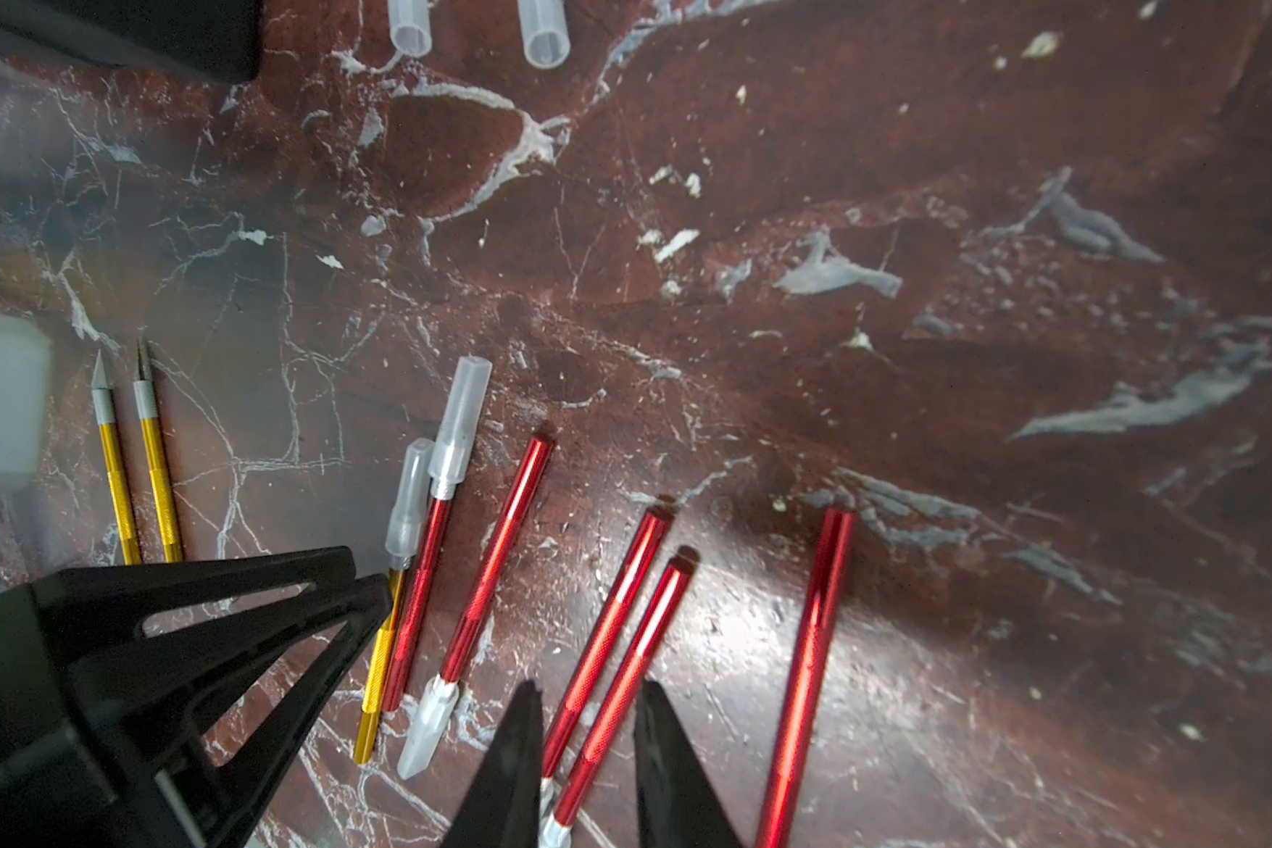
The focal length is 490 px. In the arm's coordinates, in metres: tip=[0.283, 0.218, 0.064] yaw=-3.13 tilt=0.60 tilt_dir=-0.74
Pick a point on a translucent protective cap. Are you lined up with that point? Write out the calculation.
Translucent protective cap: at (474, 370)
Where the gripper would land if it went straight down: (662, 611)
Error right in the image ~ -0.067 m
Error up in the image ~ 0.063 m
Image right, in the arm's axes = (cos(yaw), sin(yaw)) = (cos(-3.13), sin(-3.13)) = (-1.000, -0.012)
Image up, in the arm's axes = (-sin(yaw), cos(yaw)) = (0.012, -1.000)
Move = error right * image right + error up * image up = -0.067 * (-1.000, -0.012) + 0.063 * (0.012, -1.000) = (0.068, -0.062) m
New position = tip + move = (0.283, 0.218) + (0.068, -0.062) = (0.351, 0.156) m
Distance to move = sqrt(0.068**2 + (-0.062)**2) = 0.092 m
Lined up (within 0.02 m)? 0.092 >= 0.02, so no
